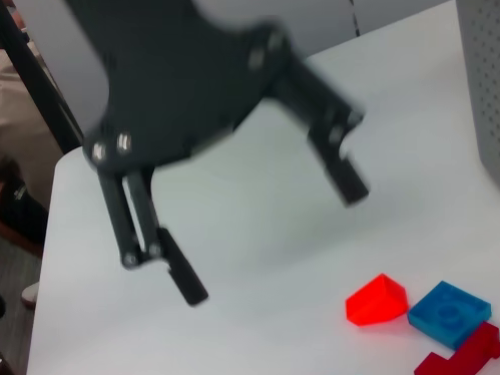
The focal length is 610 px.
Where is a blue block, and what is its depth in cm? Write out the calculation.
Position in the image: (450, 312)
Opposite edges: (422, 299), (475, 328)
Span in pixels = sqrt((475 - 422)^2 + (328 - 299)^2) = 60 px
Real span ≈ 3.3 cm
Distance from the camera = focal length * real span / span in pixels = 610 * 3.3 / 60 = 33.5 cm
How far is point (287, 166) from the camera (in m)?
0.533
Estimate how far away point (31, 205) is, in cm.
153.3
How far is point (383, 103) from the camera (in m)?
0.566
